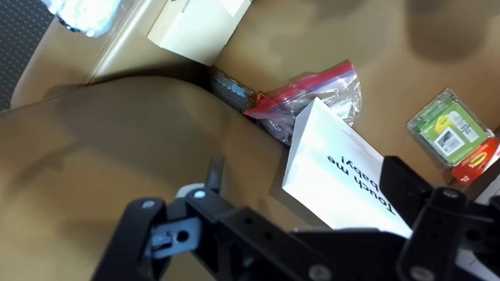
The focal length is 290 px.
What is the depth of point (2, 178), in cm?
21.0
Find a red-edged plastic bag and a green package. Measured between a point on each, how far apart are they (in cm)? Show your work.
Red-edged plastic bag: at (332, 85), depth ≈ 55.6 cm
Green package: at (445, 125), depth ≈ 52.4 cm
Difference across the image ≈ 21.2 cm
Depth difference = 55.6 - 52.4 = 3.2 cm
Straight-line distance = sqrt(difference across the image^2 + depth difference^2) = sqrt(21.2^2 + 3.2^2) = 21.4 cm
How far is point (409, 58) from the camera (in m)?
0.535
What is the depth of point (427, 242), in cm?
8.1
